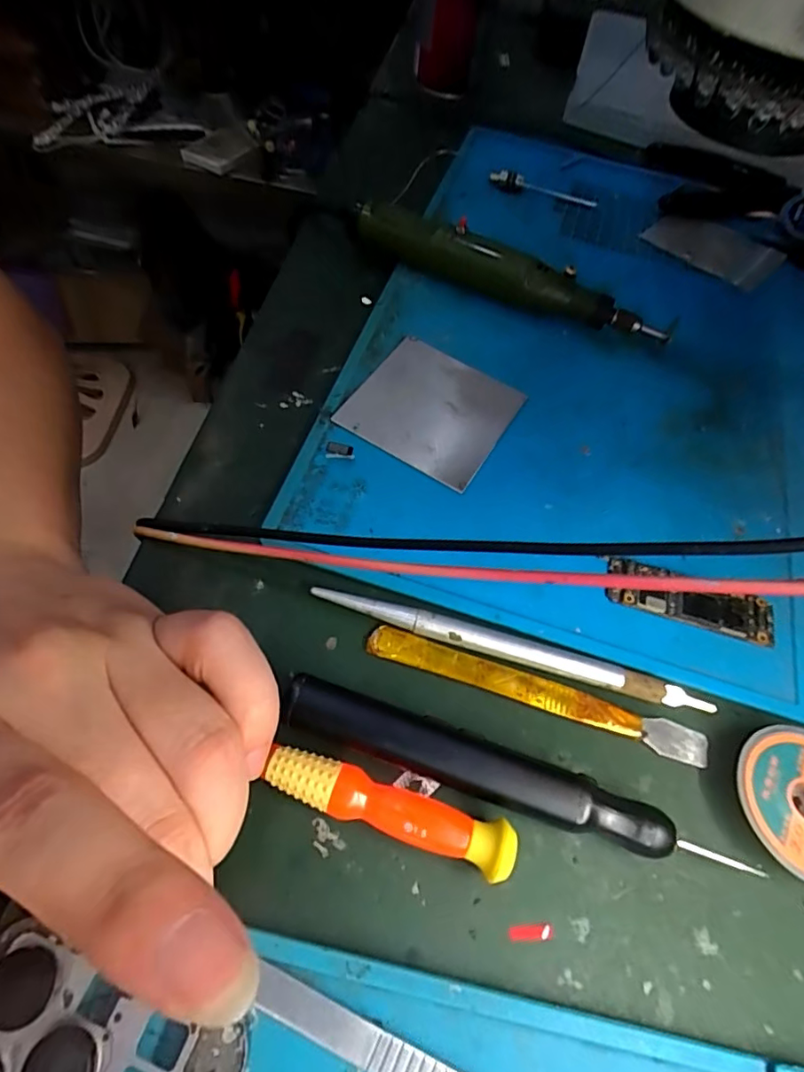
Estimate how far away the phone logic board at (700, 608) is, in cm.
20.6
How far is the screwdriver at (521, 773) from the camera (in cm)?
16.7
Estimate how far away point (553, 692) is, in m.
0.185
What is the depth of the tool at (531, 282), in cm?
27.3
